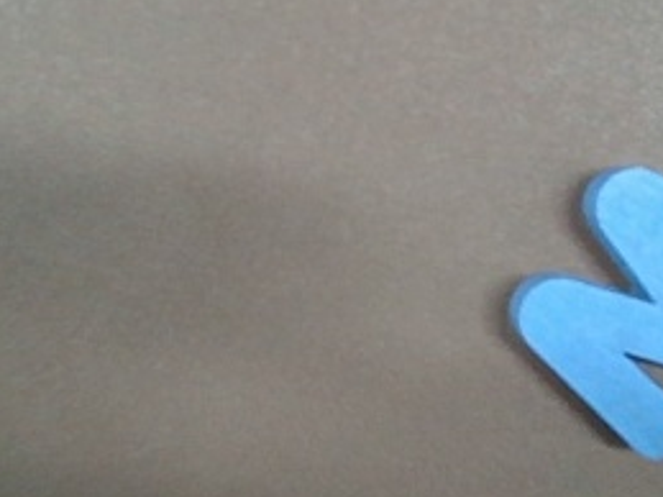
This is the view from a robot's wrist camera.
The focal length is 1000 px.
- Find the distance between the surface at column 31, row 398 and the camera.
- ~5.9 inches.
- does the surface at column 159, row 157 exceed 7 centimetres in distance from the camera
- Yep.
